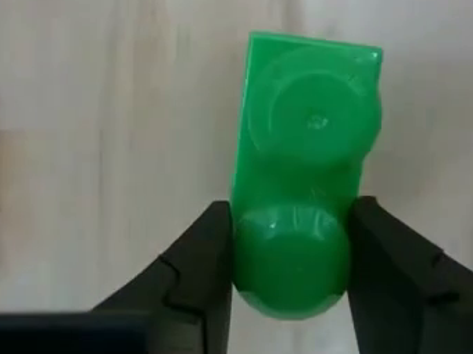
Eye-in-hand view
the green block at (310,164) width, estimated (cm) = 2.7
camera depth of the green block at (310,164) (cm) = 9.1
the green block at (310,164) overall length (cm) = 5.9
